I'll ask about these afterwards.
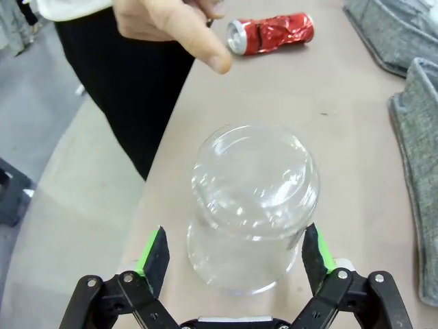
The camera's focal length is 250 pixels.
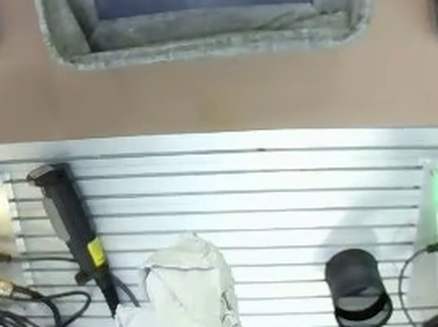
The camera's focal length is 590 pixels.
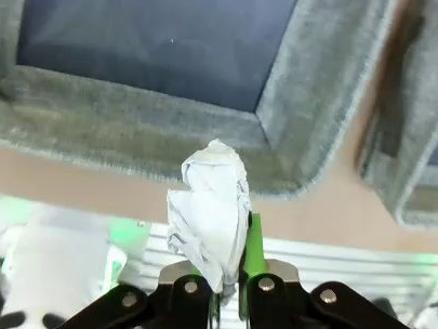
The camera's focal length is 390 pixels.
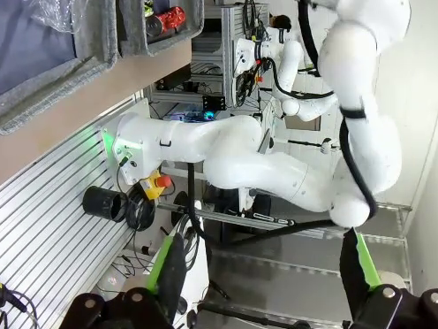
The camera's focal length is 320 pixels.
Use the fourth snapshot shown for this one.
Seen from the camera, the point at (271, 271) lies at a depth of 315.7 centimetres.
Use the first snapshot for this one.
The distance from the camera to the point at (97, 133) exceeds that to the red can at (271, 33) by 115.0 centimetres.
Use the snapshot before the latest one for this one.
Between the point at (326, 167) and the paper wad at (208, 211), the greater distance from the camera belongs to the point at (326, 167).
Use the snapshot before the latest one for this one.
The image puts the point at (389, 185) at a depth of 32.3 centimetres.
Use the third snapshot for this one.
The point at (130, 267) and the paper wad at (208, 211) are 49.8 centimetres apart.
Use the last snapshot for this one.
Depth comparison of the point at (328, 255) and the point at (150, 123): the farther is the point at (328, 255).
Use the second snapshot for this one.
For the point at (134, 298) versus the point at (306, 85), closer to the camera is the point at (306, 85).
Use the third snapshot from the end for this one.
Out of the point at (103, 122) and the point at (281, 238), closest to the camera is the point at (103, 122).
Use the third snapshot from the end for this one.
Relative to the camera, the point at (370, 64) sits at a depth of 58.9 centimetres.
